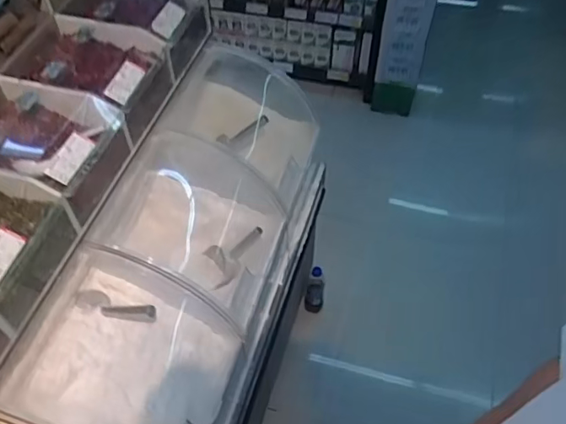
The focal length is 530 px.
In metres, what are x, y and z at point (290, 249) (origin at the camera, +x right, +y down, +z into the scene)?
(0.017, 0.091, 1.277)

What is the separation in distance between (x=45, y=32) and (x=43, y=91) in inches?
6.85

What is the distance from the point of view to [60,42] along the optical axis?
1033 millimetres

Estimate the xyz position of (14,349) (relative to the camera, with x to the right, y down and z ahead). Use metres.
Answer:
(-0.420, 0.215, 0.792)

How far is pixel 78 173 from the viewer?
81.2cm

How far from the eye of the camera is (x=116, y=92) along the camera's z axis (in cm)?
91.3

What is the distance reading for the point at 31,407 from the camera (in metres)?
0.779

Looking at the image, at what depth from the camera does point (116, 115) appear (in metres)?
0.905

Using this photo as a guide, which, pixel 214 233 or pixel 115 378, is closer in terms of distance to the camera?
pixel 115 378

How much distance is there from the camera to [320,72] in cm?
246.9

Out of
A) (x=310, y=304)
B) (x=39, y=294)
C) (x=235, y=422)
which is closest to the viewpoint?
(x=39, y=294)

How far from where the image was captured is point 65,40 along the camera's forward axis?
102.1 centimetres

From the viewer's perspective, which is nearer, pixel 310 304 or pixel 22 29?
pixel 22 29

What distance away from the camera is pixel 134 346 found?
890mm

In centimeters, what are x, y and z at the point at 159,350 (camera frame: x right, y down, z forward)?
(-21.8, 24.4, 90.9)

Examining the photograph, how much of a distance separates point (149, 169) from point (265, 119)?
1.096 feet

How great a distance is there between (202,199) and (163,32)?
0.341 meters

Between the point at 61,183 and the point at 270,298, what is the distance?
0.564m

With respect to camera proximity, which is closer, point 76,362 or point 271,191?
point 76,362

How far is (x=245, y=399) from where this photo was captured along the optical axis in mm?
1084

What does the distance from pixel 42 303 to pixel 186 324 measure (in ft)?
0.817

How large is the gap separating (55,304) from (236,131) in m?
0.658

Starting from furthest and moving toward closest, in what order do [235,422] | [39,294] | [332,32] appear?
1. [332,32]
2. [235,422]
3. [39,294]
